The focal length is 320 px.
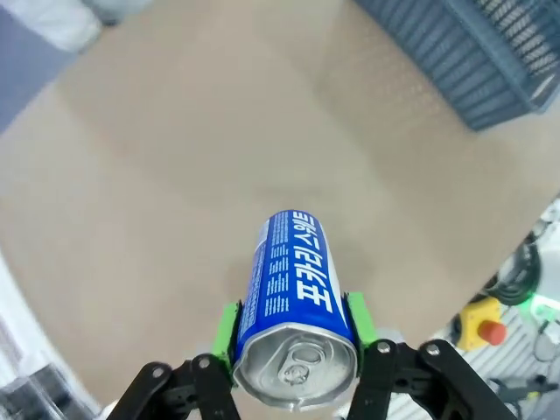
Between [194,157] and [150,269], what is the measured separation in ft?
0.447

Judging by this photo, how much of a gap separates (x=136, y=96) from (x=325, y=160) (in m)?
0.246

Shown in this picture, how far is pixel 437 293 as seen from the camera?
35.2 centimetres

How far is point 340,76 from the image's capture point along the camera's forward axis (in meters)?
0.354

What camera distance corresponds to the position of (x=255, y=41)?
35.0 centimetres

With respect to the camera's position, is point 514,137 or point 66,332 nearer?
point 66,332

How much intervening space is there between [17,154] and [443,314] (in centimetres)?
61.9

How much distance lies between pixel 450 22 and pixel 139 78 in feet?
1.212

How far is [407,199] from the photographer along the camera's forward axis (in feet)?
1.159

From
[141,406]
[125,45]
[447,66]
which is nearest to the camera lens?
[141,406]

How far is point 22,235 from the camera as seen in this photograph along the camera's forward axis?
32.7cm

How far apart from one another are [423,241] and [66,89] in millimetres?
510

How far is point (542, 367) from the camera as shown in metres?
0.489

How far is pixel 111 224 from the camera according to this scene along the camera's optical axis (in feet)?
1.100

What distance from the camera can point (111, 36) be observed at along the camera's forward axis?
340mm

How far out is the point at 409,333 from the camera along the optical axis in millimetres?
349

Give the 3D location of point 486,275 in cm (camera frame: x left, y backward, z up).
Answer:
(-26.4, -35.7, -6.5)

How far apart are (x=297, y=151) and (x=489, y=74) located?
0.765 feet

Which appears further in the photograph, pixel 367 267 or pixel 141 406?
pixel 367 267

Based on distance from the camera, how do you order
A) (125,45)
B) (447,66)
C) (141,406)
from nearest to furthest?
(141,406) → (447,66) → (125,45)

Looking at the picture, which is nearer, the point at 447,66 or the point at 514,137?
the point at 447,66

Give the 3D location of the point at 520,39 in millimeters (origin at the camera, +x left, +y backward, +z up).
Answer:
(-377, -345, 300)

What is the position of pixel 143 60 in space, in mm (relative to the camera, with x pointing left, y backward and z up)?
(184, -342, 213)
